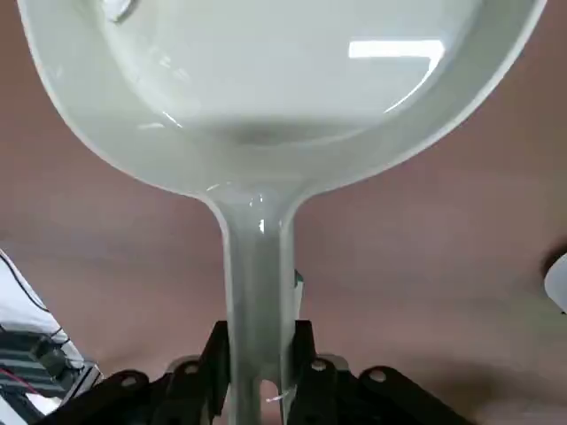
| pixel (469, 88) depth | 14.3 cm |
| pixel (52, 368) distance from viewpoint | 88.8 cm |
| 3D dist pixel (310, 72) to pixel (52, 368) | 105.4 cm |
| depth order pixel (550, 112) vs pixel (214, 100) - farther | Pixel (550, 112) |
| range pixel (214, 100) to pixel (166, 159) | 4.9 cm |
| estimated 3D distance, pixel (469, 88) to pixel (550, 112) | 28.2 cm |
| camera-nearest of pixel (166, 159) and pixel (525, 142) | Pixel (166, 159) |
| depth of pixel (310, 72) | 18.4 cm |
